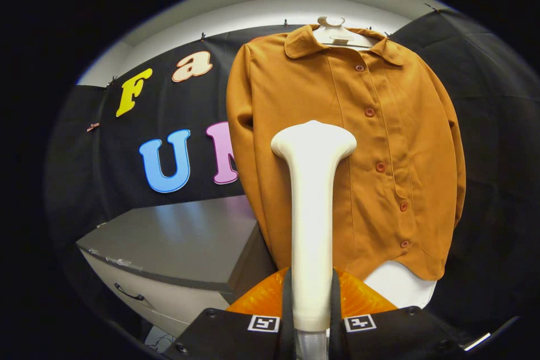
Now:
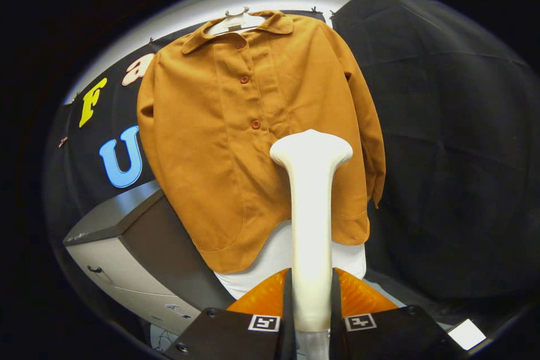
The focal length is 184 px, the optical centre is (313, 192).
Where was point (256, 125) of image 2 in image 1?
[381, 168]
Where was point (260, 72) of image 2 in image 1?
[384, 107]
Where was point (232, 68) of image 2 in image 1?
[356, 94]
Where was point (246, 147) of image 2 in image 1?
[369, 191]
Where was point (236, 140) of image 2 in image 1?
[359, 180]
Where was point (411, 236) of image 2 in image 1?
[455, 271]
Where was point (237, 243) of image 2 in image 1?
hidden
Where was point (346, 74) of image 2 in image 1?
[450, 122]
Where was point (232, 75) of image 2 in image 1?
[355, 102]
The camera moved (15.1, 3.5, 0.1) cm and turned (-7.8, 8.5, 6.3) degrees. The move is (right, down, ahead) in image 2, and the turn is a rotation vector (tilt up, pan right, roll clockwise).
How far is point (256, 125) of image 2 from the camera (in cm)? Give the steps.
Same point in image 1: (381, 168)
Lens distortion: too large to triangulate
Depth ≈ 27.4 cm
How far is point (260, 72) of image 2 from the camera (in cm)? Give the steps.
Same point in image 1: (384, 107)
Lens distortion: too large to triangulate
Depth ≈ 24.3 cm
